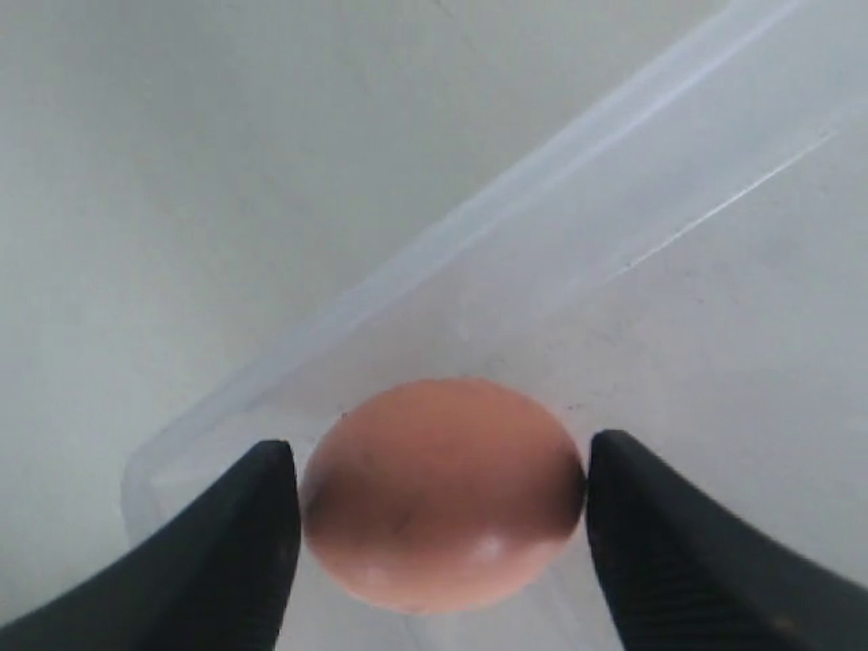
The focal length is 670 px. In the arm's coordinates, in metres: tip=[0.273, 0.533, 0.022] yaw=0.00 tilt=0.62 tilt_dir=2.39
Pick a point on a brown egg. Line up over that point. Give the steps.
Brown egg: at (444, 488)
Going straight down, the gripper lands at: (440, 487)
Gap right in the picture ≈ 0.005 m
Gap up in the picture ≈ 0.002 m
Picture right, in the arm's axes = (cos(yaw), sin(yaw)) = (cos(0.00), sin(0.00)) = (1.000, 0.000)
Picture up, in the arm's axes = (-sin(yaw), cos(yaw)) = (0.000, 1.000)
Move = gap right × picture right + gap up × picture up = 0.005 × (1.000, 0.000) + 0.002 × (0.000, 1.000) = (0.005, 0.002) m
Goal = tip + move = (0.273, 0.533) + (0.005, 0.002) = (0.278, 0.535) m
Distance to move = √(0.005² + 0.002²) = 0.005 m
Already lined up (within 0.02 m)? 0.005 < 0.02, so yes
